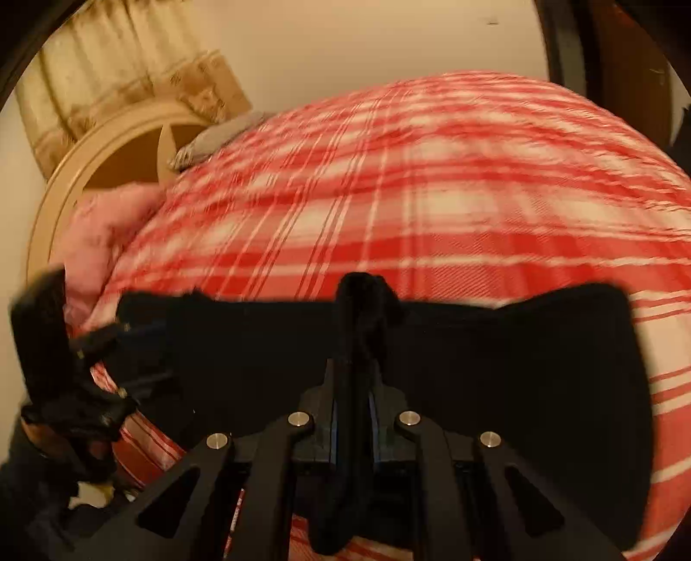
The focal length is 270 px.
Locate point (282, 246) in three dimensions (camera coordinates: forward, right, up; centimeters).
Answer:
(29.7, -7.6, 5.8)

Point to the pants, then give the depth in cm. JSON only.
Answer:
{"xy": [496, 358], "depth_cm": 12.6}

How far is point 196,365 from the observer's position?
207mm

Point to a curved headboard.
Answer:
(100,151)

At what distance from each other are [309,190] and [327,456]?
1.222 ft

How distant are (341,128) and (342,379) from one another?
25.43 inches

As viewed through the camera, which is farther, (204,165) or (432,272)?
(204,165)

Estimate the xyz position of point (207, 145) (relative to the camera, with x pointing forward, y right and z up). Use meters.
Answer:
(1.002, -0.684, 0.732)

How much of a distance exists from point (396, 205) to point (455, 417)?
8.79 inches

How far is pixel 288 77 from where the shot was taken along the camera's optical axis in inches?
62.33

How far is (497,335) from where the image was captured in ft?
0.436

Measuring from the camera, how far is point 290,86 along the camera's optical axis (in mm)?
1658

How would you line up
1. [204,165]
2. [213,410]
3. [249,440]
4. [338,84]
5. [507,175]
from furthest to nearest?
[338,84]
[204,165]
[507,175]
[213,410]
[249,440]

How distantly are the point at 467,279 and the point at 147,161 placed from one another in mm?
1459

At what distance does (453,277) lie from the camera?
18.5 cm

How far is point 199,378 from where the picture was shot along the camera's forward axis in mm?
199

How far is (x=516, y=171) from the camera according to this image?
0.817 feet

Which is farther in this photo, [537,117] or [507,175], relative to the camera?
[537,117]

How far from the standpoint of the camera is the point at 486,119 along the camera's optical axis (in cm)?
37.1
